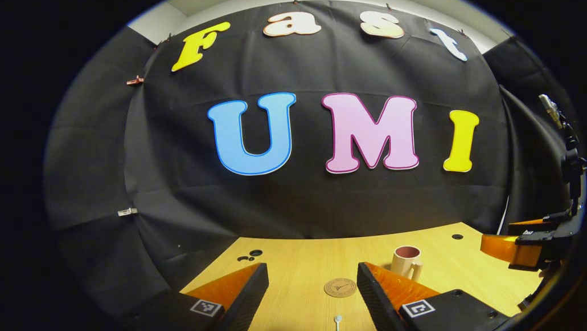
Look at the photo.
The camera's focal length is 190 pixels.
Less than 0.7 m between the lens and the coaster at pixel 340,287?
Yes.

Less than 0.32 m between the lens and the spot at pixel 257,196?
No.

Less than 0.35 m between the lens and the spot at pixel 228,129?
No.

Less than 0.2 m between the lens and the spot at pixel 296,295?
No.

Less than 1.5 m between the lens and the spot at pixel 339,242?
Yes.

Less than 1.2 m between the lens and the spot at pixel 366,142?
Yes.

